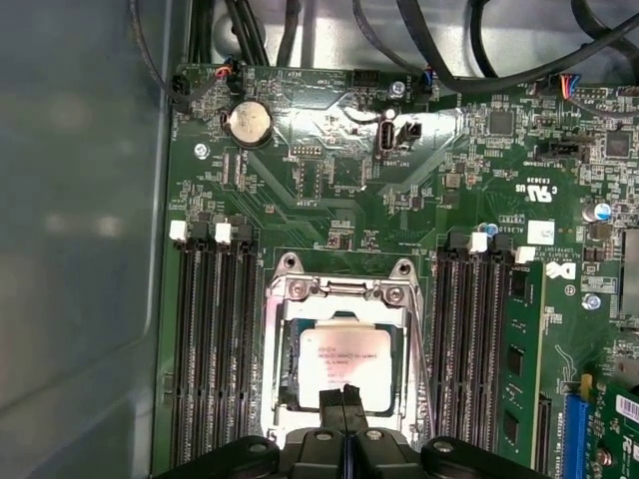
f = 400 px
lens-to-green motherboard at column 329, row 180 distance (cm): 19
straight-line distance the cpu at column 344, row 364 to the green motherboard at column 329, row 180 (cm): 9
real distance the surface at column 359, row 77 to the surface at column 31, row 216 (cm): 15
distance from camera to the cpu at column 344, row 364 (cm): 18
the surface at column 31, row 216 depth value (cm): 11
